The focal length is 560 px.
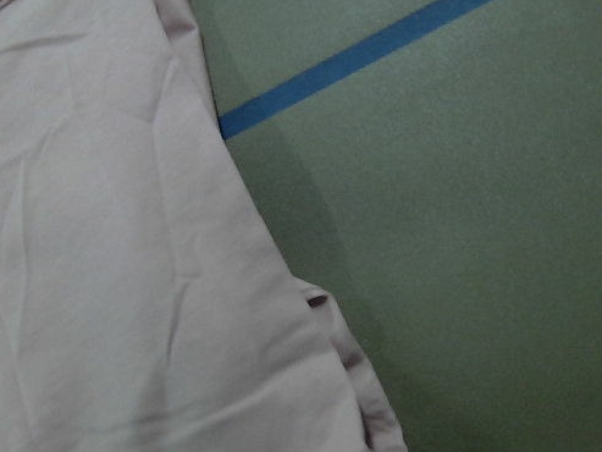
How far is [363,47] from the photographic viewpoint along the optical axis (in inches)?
7.97

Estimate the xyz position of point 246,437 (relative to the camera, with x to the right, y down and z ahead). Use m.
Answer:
(-0.017, 0.067, 0.180)

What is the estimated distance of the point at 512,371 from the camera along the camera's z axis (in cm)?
16.3

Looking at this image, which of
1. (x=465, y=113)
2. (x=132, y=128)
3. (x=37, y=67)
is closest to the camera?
(x=465, y=113)

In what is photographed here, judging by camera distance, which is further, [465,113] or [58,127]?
[58,127]

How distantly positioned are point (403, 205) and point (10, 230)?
6.03 inches

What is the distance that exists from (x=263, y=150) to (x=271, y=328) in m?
0.06

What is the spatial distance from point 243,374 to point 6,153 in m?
0.14

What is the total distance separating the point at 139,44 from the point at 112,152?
46mm

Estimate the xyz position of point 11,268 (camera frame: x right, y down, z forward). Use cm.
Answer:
(-11.1, 1.6, 22.2)

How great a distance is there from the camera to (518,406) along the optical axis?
0.16m

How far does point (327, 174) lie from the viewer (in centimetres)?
19.5

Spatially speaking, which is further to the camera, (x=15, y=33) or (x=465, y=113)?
(x=15, y=33)

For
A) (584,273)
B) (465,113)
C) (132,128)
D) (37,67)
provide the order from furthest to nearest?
(37,67)
(132,128)
(465,113)
(584,273)

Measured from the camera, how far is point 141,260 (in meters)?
0.21

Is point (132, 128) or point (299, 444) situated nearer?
point (299, 444)

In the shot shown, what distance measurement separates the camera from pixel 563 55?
0.593ft

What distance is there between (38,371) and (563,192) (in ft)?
0.62

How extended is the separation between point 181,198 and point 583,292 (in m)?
0.14

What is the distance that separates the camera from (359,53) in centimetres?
20.2

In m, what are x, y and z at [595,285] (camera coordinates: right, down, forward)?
(0.086, 0.017, 0.162)

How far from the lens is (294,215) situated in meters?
0.20

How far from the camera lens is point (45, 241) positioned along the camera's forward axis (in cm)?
22.0
